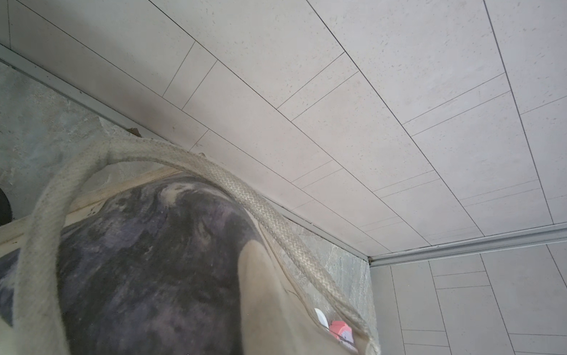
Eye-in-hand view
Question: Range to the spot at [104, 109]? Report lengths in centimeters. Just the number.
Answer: 38.0

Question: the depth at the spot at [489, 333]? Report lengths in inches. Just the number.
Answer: 26.3

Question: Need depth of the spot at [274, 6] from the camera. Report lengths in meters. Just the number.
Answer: 0.310

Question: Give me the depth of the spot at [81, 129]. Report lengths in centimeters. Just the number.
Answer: 34.6

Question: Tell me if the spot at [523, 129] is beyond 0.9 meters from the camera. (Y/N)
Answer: N

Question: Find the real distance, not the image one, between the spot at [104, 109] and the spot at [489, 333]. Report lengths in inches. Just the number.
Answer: 39.4

